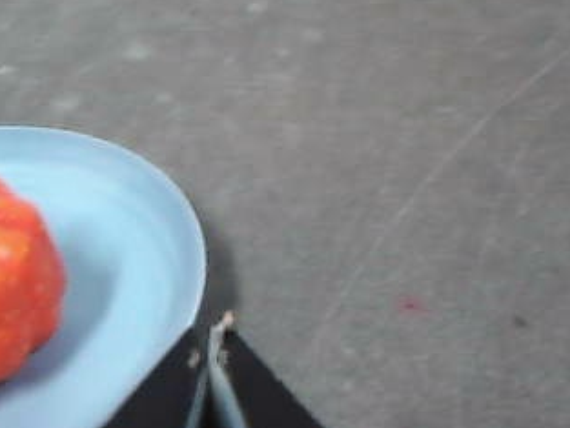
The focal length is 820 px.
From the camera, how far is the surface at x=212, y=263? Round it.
I'd estimate 33 cm.
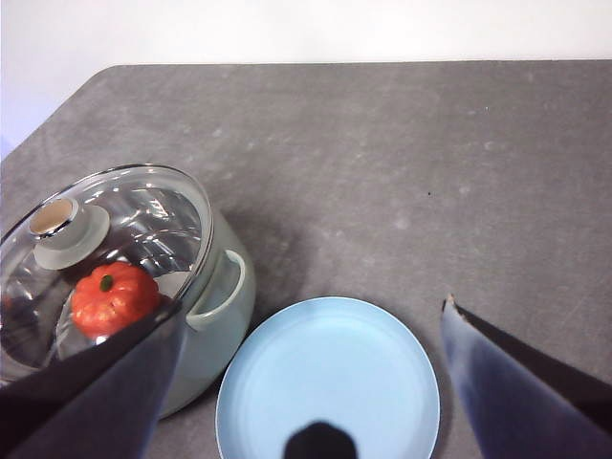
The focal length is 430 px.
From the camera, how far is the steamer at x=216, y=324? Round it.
I'd estimate 37 cm.
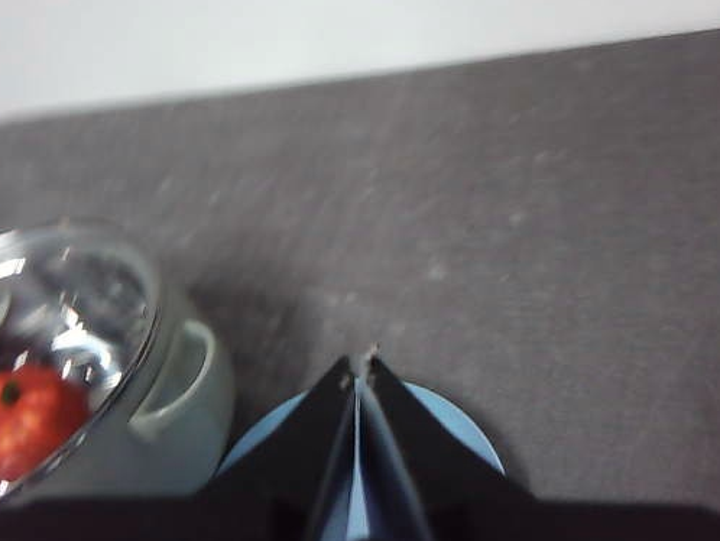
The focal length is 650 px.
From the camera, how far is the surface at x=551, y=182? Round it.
I'd estimate 58 cm.
